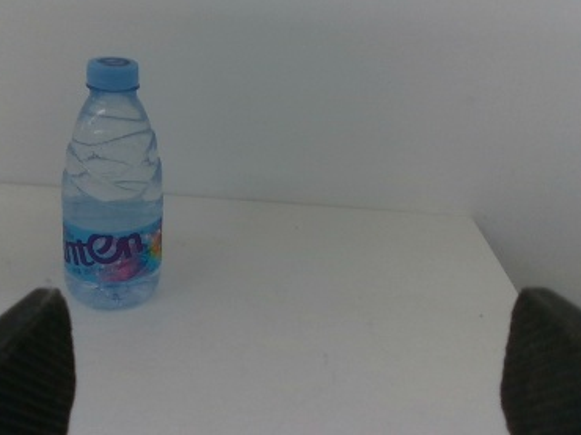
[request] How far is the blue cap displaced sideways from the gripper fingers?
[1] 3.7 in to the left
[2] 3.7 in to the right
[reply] 1
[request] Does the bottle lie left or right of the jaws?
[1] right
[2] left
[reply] 2
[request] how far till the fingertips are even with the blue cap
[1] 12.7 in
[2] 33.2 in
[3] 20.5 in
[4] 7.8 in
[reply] 1
